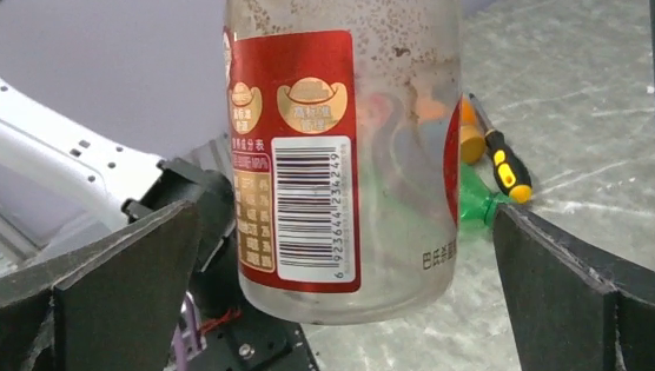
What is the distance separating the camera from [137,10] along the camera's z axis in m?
0.624

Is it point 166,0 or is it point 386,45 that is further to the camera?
point 166,0

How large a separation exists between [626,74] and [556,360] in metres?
0.548

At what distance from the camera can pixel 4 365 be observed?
0.248 ft

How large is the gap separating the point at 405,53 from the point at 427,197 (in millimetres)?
33

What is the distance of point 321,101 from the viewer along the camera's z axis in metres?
0.106

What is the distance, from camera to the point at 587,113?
522 millimetres

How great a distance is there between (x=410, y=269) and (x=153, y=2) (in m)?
0.609

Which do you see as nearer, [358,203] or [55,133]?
[358,203]

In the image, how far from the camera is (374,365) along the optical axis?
0.416 m

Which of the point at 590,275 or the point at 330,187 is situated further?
the point at 330,187

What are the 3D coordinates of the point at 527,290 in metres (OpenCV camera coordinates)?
(0.047, 0.025, 0.120)

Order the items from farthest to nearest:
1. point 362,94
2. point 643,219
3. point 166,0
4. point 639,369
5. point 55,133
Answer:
point 166,0
point 55,133
point 643,219
point 362,94
point 639,369

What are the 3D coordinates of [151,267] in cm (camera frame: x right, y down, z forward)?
(-4.0, 1.9, 12.3)

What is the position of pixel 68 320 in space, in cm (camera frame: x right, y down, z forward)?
(-4.3, 2.3, 9.1)

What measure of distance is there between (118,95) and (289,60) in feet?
2.065

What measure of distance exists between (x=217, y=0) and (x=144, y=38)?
4.03 inches

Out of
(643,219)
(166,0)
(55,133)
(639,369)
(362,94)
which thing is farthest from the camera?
(166,0)

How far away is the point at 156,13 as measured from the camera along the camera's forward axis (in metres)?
0.633

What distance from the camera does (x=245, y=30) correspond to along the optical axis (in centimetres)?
11.2

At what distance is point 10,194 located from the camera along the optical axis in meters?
0.688

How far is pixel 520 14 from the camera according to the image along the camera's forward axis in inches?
28.01
